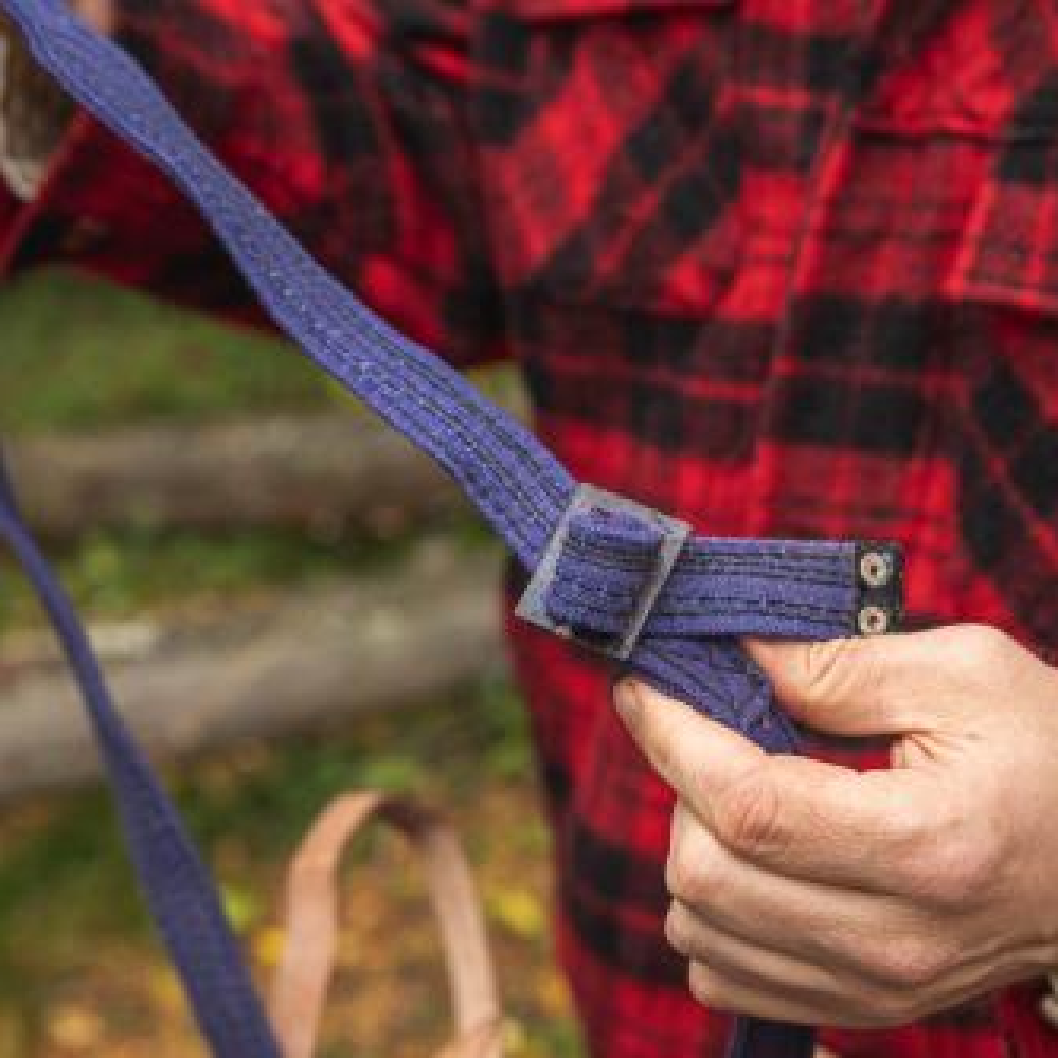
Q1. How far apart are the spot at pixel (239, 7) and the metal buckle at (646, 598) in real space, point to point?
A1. Around 36.5 cm

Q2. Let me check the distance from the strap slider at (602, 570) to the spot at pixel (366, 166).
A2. Around 34.0 cm

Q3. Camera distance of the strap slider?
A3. Around 64.2 cm

